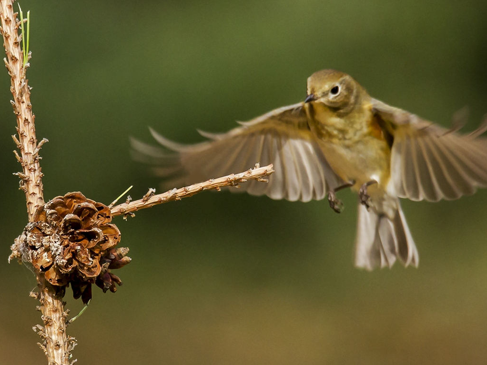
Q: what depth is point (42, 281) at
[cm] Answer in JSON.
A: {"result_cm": 36.6}
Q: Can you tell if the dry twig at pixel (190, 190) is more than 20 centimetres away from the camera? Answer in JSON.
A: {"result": true}
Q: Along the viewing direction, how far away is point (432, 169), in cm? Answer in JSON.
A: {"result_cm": 56.2}
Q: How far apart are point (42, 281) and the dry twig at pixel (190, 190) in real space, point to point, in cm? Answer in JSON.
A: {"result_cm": 7.4}
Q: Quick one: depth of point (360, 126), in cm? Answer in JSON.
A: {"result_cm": 55.5}
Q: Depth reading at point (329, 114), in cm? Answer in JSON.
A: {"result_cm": 54.9}
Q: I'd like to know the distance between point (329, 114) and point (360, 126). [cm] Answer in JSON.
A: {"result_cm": 2.3}
